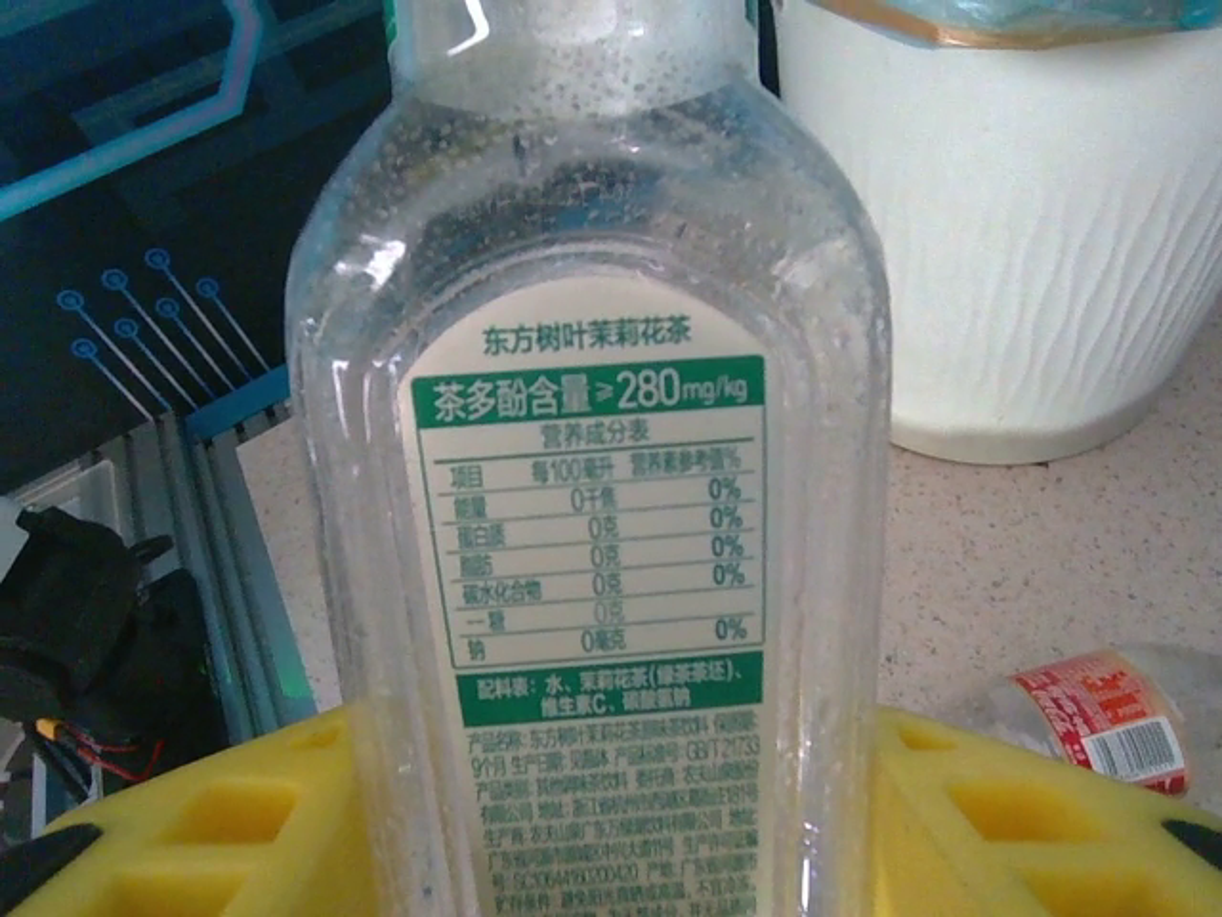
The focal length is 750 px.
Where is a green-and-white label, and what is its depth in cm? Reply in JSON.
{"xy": [587, 449], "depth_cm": 6.2}
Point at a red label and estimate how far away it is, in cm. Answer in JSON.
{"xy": [1114, 721], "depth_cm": 28.8}
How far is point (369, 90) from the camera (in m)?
0.619
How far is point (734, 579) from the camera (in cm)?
6.5
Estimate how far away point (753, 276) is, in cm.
6.2
